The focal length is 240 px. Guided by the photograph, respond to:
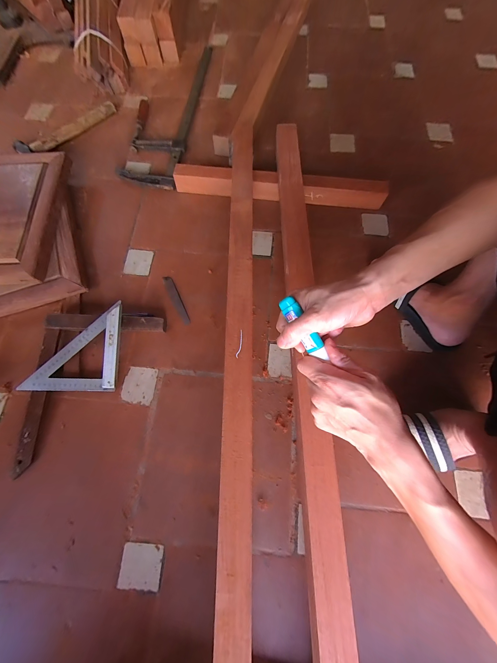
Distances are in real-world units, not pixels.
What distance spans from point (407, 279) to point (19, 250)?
757mm

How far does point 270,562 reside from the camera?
405mm

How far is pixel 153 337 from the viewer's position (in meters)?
0.535

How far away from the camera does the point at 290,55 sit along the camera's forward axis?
0.825m

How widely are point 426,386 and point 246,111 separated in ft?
2.922

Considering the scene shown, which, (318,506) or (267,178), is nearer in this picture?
(318,506)

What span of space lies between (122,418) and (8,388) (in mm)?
263

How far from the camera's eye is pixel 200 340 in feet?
1.758

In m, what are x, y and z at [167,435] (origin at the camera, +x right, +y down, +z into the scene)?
(-0.162, 0.208, 0.470)

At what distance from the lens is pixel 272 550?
41.4 cm

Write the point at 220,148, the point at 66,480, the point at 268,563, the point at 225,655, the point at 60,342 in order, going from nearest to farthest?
1. the point at 225,655
2. the point at 268,563
3. the point at 66,480
4. the point at 60,342
5. the point at 220,148

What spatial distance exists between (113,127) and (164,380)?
80.8 centimetres

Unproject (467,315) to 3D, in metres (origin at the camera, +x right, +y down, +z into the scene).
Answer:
(0.410, -0.031, 0.442)

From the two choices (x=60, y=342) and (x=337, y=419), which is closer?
(x=337, y=419)

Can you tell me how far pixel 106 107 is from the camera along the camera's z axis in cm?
72.7

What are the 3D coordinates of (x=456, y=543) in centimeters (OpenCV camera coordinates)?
(18.8, 19.2, 21.4)

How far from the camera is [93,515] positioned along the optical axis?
1.424 feet

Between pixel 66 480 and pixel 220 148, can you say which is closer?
pixel 66 480

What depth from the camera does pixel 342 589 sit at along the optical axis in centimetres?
31.6

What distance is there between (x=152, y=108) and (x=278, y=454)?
108.0 centimetres

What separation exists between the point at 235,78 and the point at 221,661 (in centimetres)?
141.9

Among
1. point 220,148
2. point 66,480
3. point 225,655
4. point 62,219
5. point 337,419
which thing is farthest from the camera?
point 220,148

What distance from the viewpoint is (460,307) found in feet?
1.445
